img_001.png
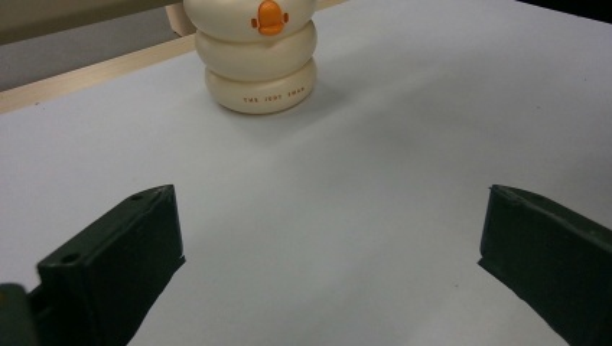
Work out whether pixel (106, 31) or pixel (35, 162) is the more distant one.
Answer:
Pixel (106, 31).
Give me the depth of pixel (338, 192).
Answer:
8.7 in.
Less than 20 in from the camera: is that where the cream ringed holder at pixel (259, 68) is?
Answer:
Yep.
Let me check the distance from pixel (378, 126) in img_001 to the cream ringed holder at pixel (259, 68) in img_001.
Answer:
4.4 in.
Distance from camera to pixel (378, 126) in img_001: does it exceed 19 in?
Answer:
Nope.
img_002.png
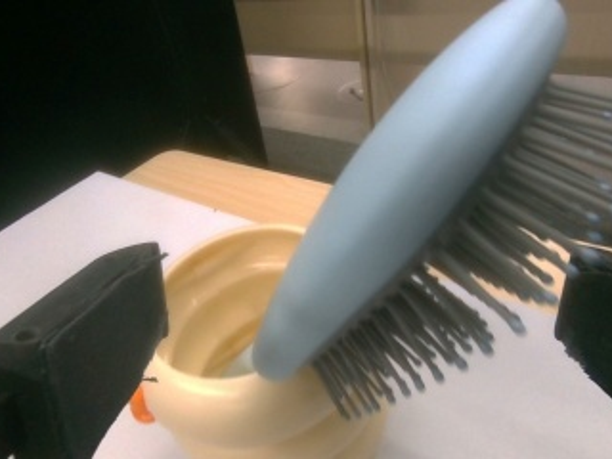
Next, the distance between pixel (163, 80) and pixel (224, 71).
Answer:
8.0 in.
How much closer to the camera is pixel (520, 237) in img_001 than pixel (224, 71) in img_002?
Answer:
53.0 in.
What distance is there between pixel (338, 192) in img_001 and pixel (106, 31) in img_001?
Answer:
69.2 in.
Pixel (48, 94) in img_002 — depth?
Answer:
43.8 in.
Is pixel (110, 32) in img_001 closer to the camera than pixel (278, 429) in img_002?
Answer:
Nope.
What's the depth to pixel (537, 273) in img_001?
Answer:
3.0 in.
